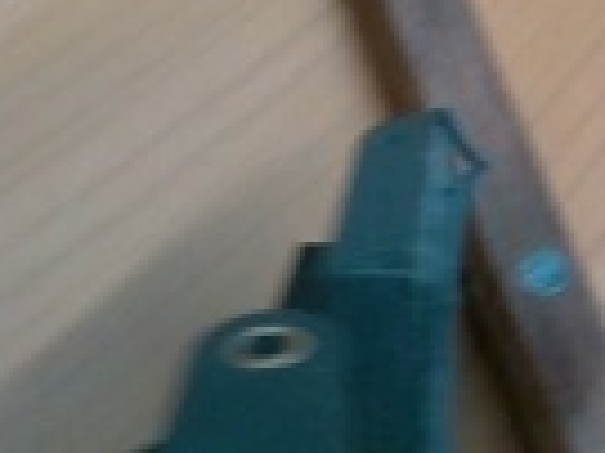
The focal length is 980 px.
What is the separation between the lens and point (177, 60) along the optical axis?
0.141 metres

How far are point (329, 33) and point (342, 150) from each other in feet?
0.066

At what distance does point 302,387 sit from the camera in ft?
0.220

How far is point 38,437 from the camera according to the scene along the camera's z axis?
0.385 ft

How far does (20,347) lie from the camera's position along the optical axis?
0.398ft

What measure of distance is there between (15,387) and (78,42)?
47 mm

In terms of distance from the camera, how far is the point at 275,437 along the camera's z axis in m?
0.063

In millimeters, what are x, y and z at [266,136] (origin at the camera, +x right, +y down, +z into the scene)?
(-4, -13, 138)

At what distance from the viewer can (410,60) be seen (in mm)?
139

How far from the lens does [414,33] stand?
141 millimetres

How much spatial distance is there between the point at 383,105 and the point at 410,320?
0.073 metres

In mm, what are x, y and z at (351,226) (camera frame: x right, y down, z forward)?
(4, 0, 82)

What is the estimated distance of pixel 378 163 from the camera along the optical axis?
0.092m

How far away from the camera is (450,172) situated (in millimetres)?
94

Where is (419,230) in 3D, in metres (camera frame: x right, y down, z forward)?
(0.010, 0.000, 0.080)

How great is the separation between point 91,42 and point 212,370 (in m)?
0.081
